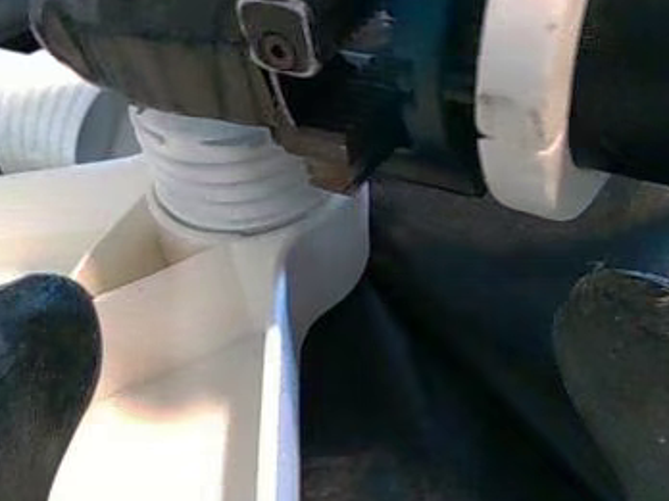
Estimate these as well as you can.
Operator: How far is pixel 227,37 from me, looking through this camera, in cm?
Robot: 12
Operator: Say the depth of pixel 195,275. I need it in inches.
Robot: 7
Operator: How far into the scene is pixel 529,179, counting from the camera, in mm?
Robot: 112
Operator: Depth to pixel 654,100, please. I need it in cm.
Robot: 10
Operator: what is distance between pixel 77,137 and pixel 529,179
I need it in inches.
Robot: 6
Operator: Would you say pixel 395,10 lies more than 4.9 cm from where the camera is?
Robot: Yes.
